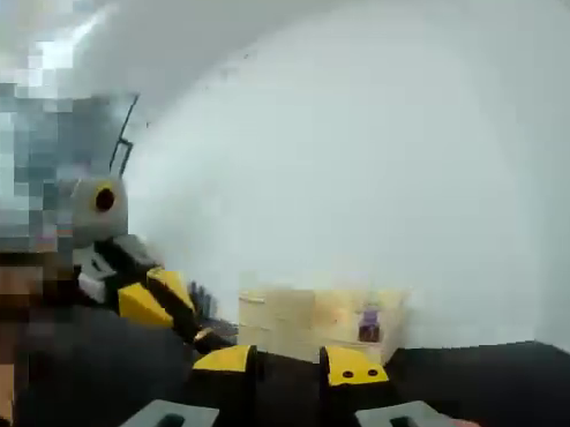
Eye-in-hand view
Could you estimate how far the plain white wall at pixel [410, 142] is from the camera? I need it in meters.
0.637
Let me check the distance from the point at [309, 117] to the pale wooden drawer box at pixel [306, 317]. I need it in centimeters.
71.9
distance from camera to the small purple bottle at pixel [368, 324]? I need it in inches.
15.9
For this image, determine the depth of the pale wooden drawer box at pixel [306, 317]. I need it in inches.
21.5
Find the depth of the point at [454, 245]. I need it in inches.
19.5
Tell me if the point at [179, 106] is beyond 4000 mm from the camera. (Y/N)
N
